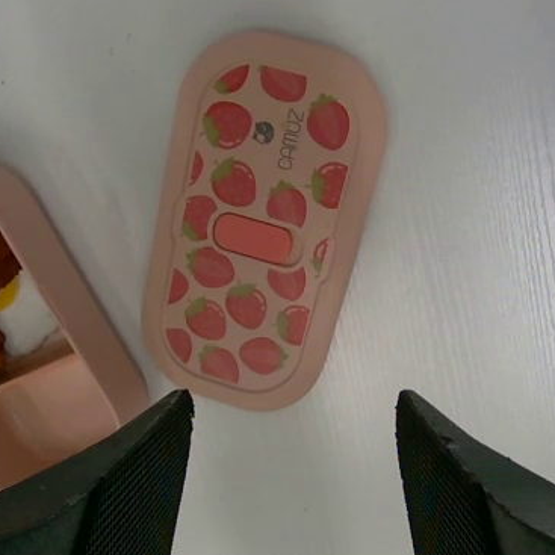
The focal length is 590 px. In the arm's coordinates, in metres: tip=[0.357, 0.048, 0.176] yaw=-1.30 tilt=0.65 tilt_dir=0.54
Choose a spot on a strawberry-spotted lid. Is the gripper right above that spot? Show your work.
Strawberry-spotted lid: pixel (279, 129)
Spot straight below the gripper: (353, 280)
Error right in the image ≈ -0.037 m
Error up in the image ≈ 0.073 m
Image right, in the arm's axes = (cos(yaw), sin(yaw)) = (cos(-1.30), sin(-1.30)) = (0.267, -0.964)
Image up, in the arm's axes = (-sin(yaw), cos(yaw)) = (0.964, 0.267)
Move = error right · image right + error up · image up = -0.037 · (0.267, -0.964) + 0.073 · (0.964, 0.267) = (0.060, 0.055) m
Target = tip + move = (0.357, 0.048) + (0.060, 0.055) = (0.417, 0.103) m
Length of the move = √(0.060² + 0.055²) = 0.081 m
Lined up (within 0.02 m)? 0.081 ≥ 0.02, so no
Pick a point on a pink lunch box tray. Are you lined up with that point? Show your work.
Pink lunch box tray: pixel (70, 393)
Spot straight below the gripper: (353, 280)
Error right in the image ≈ -0.167 m
Error up in the image ≈ -0.077 m
Image right, in the arm's axes = (cos(yaw), sin(yaw)) = (cos(-1.30), sin(-1.30)) = (0.267, -0.964)
Image up, in the arm's axes = (-sin(yaw), cos(yaw)) = (0.964, 0.267)
Move = error right · image right + error up · image up = -0.167 · (0.267, -0.964) + (-0.077) · (0.964, 0.267) = (-0.119, 0.140) m
Target = tip + move = (0.357, 0.048) + (-0.119, 0.140) = (0.238, 0.188) m
Length of the move = √((-0.119)² + 0.140²) = 0.184 m
Lined up (within 0.02 m)? 0.184 ≥ 0.02, so no
